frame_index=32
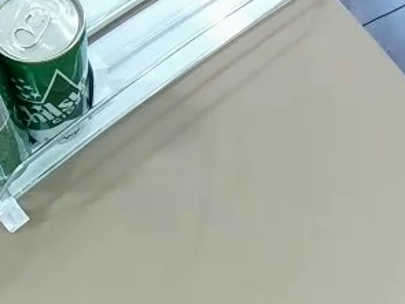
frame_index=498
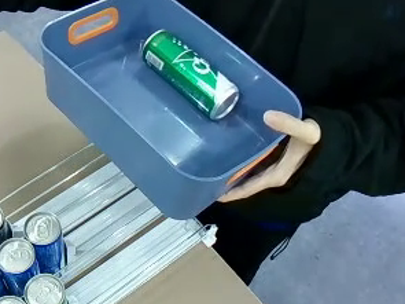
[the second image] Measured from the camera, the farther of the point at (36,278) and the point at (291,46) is the point at (291,46).
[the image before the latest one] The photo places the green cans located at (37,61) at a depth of 24.0 cm.
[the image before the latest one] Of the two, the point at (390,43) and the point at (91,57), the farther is the point at (390,43).
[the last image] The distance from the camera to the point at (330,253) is 192.0 cm.
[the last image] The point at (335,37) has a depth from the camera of 63.7 cm.
